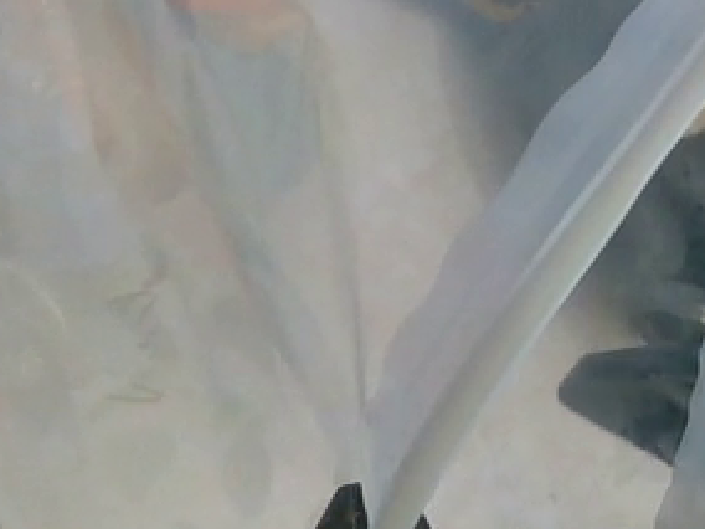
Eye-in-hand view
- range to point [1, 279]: 0.343 m
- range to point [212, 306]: 0.396 m
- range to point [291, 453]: 0.411 m
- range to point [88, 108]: 0.373 m
